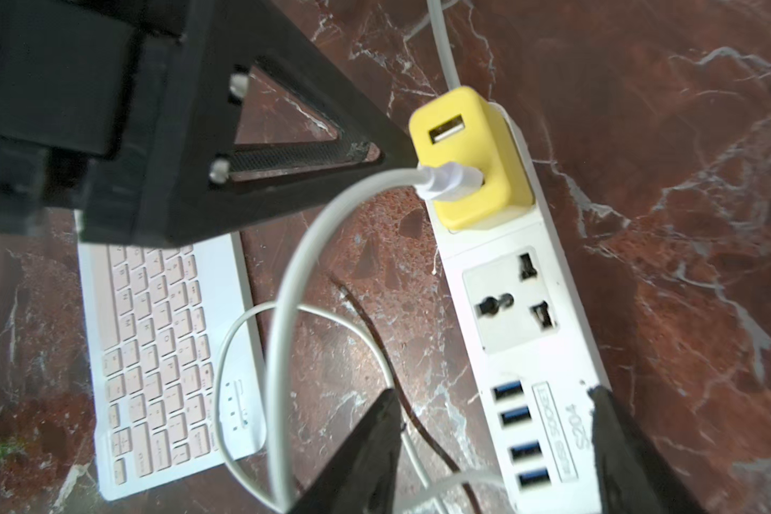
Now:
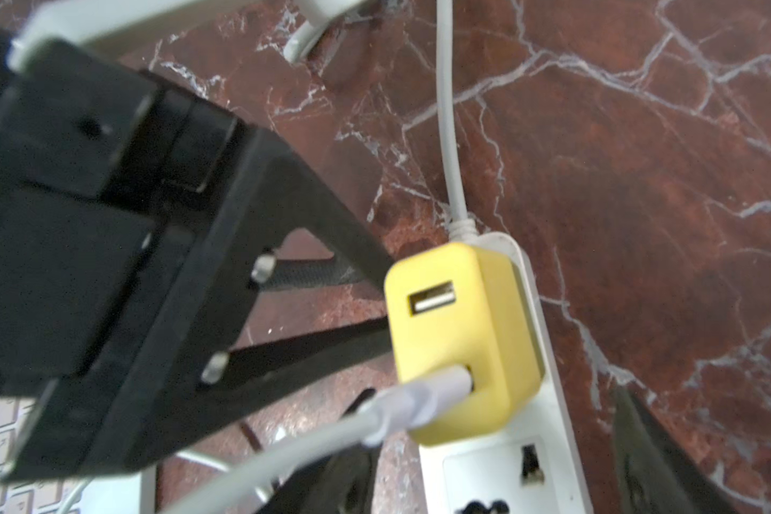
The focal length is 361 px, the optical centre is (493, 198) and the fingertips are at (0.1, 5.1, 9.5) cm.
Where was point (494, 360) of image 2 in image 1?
[497, 163]
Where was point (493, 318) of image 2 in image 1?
[494, 138]
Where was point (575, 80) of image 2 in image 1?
out of view
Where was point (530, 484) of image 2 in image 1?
[527, 279]
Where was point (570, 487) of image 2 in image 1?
[556, 276]
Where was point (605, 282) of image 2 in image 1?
[585, 139]
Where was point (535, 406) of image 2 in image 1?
[528, 226]
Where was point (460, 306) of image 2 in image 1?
[469, 130]
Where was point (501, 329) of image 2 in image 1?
[500, 147]
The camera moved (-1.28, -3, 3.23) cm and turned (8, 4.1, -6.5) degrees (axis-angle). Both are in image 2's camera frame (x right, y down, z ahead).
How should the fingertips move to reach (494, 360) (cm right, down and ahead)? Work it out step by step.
Same point in image 1: (497, 163)
Lens distortion: small, but non-square pixels can throw off triangulation
Estimated depth ≈ 7.9 cm
Right of the camera ≈ 0.0 cm
Down from the camera ≈ 3.3 cm
From the fingertips = (right, down, depth) - fingertips = (0.0, 3.3, 7.9) - (0.1, 5.1, 9.5) = (-0.1, -1.8, -1.6) cm
Between the fingers? no
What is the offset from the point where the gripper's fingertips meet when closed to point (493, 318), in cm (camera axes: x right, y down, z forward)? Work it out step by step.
Same point in image 1: (494, 138)
Lens distortion: small, but non-square pixels can throw off triangulation
Estimated depth ≈ 8.3 cm
Right of the camera = (x - centre x) * depth / focal length = (493 - 493) * 8.3 / 361 = 0.0 cm
Down from the camera = (y - centre y) * depth / focal length = (318 - 198) * 8.3 / 361 = 2.8 cm
From the fingertips = (right, down, depth) - fingertips = (0.0, 2.8, 8.3) - (0.1, 5.1, 9.5) = (-0.1, -2.3, -1.2) cm
Between the fingers? no
